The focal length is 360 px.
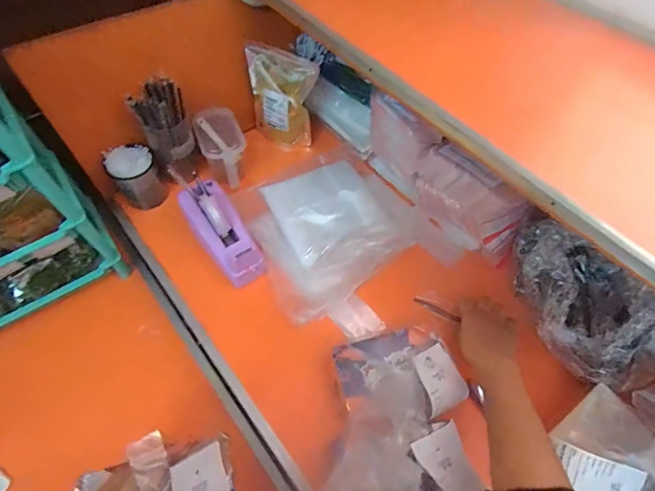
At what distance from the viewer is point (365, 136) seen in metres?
0.858

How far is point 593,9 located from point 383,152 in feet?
1.420

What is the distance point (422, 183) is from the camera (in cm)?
75.0

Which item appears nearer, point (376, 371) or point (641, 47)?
point (376, 371)

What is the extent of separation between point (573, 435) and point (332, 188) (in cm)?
56.7

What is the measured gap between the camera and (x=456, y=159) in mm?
654

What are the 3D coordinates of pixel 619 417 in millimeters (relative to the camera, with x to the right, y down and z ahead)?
(418, 245, 516)

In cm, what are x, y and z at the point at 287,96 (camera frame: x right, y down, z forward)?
(-8.4, -31.7, 76.7)

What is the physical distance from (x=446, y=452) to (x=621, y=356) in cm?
27.7

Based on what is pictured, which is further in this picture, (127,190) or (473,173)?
(127,190)

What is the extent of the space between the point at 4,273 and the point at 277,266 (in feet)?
1.495

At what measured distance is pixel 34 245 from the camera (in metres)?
0.592

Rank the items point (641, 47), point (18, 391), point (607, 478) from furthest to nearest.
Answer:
point (18, 391) > point (641, 47) > point (607, 478)

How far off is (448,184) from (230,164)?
0.432 metres

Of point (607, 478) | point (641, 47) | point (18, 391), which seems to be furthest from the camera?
point (18, 391)

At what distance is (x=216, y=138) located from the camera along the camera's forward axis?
735 millimetres

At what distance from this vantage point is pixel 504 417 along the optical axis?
0.447 meters

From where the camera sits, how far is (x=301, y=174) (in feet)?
2.638

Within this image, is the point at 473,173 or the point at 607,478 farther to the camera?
the point at 473,173

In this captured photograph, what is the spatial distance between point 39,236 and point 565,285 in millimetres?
838

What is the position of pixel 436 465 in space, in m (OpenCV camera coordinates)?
(0.139, 0.280, 0.461)

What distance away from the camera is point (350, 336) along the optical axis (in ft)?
2.029

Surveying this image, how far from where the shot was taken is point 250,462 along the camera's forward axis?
0.629 metres
